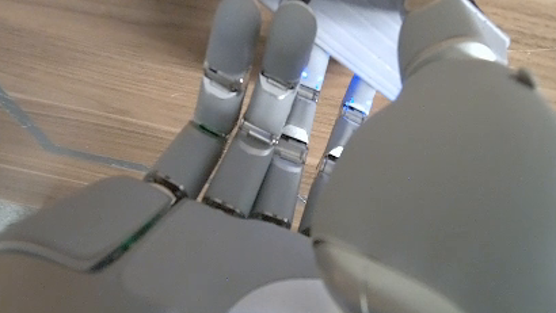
Is the camera more than 40 cm away from point x=156, y=10? Yes or no?
no
Is the eraser at x=365, y=15 or point x=109, y=161 the nearer one?
eraser at x=365, y=15
What's the camera depth reading for point x=7, y=27? Report lengths in centimetres. Leave out the unit.
21.9
From the camera's point of view, is point x=195, y=56 more than 9 cm away? Yes or no?
yes
In this picture, how far from the camera is point x=499, y=7? Report lengths in centimetres. Leave out the unit.
13.9
What's the camera depth reading for point x=31, y=37? Report lengths in centimetres. Leave out the unit.
22.2
How far from the camera would you say point x=45, y=33 is? Report lengths in centimetres. Leave out the unit.
21.6
What's the 3D distance the eraser at x=365, y=15 to point x=195, y=56? Report lengths in centimetres. Leave out the unit.
12.4
